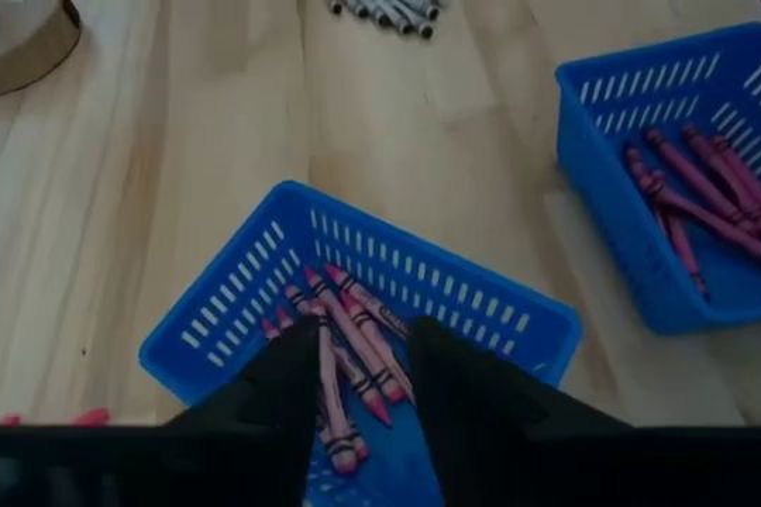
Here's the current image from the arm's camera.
If this photo were rotated 180 degrees, which side would the maroon crayon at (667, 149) be on, left or right? Format: JSON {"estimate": "left"}
Suppose the planner flips the frame vertically. Which side, left or right, holds the maroon crayon? Format: JSON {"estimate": "right"}
